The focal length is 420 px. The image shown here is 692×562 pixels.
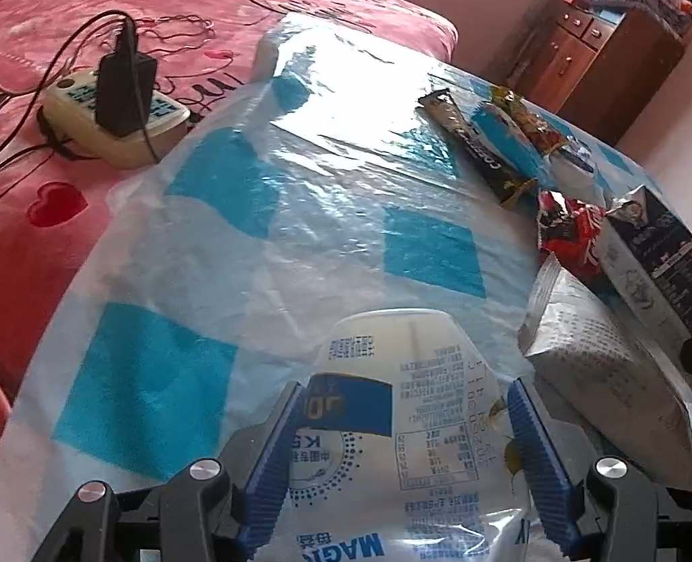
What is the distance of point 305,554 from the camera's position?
8.0 centimetres

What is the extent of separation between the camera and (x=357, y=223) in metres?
0.21

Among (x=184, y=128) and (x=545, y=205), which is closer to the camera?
(x=545, y=205)

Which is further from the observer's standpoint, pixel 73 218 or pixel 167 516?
pixel 73 218

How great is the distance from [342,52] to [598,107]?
1.47m

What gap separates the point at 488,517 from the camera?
8.0 cm

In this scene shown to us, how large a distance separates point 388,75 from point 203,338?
1.111 feet

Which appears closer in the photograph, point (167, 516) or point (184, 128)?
point (167, 516)

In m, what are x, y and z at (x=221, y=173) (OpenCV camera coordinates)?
(-0.061, -0.051, 0.188)

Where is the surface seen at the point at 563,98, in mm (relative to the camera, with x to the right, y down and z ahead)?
(859, -757, 1397)

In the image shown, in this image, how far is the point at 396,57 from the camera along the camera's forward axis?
425 mm

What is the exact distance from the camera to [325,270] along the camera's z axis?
7.17 inches

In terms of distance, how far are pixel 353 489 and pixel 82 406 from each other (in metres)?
0.09

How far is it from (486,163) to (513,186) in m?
0.03

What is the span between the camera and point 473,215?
0.25m

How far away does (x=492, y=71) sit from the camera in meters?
2.27

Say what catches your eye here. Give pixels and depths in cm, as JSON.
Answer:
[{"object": "grey packet", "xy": [610, 390], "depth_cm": 15.1}, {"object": "crumpled white pouch", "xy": [408, 464], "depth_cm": 8.8}]

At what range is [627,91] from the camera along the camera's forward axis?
1236mm
